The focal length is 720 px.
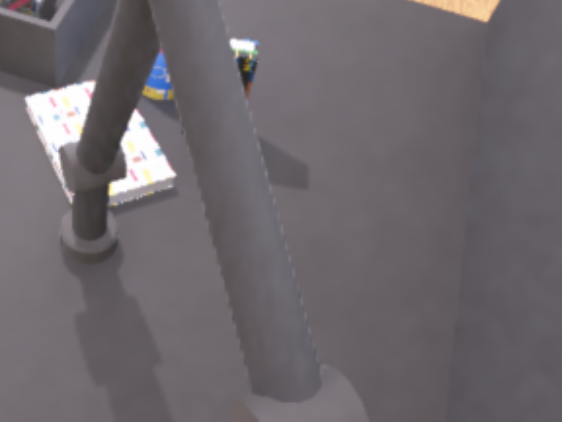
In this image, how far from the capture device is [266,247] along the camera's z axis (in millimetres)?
453

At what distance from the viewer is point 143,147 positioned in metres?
1.03

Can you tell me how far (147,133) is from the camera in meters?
1.05

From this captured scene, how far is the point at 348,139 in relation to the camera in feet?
3.86

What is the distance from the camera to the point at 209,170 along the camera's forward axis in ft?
1.50
